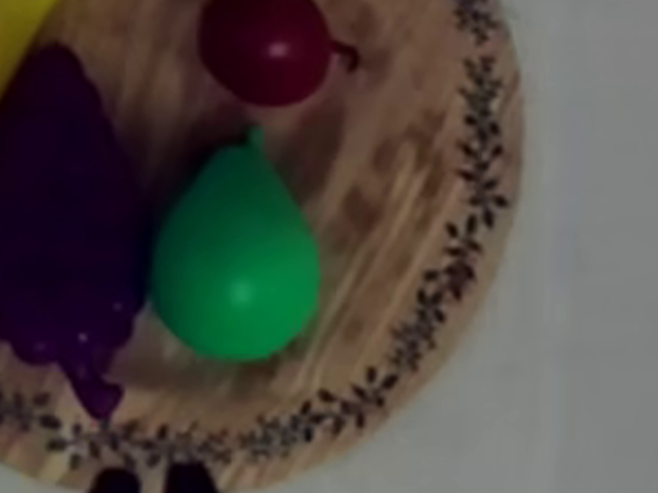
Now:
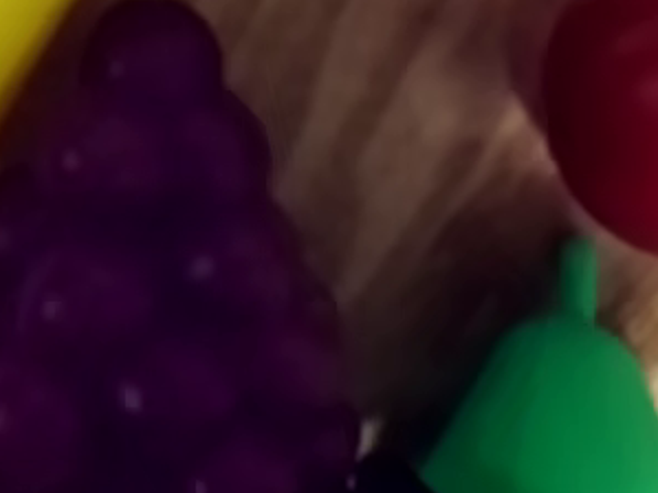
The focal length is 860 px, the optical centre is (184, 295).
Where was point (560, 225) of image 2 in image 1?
[245, 123]
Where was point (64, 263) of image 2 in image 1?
[43, 120]
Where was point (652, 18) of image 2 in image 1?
[235, 11]
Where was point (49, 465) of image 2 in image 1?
[45, 184]
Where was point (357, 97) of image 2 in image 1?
[141, 79]
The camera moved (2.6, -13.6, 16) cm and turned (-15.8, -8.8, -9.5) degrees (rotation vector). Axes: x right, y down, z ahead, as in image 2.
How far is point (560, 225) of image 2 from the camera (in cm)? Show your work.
Same point in image 1: (245, 123)
Lens distortion: too large to triangulate
Estimated depth ≈ 13.9 cm
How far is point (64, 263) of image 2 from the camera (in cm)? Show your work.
Same point in image 1: (43, 120)
Lens distortion: small
With the camera's turn undone = (43, 120) rotated by (15.8, 8.8, 9.5) degrees = (223, -157)
Shift in y = -157 - 263 = -420 px
Pixels from centre = -157 - 295 = -452 px
Depth = (focal length * move down - pixels from centre * move ahead) / shift = (860 * (-13.6) - (-452) * 16) / (-420) = (-11696 - (-7232)) / (-420) = -4464 / (-420) = 10.6 cm
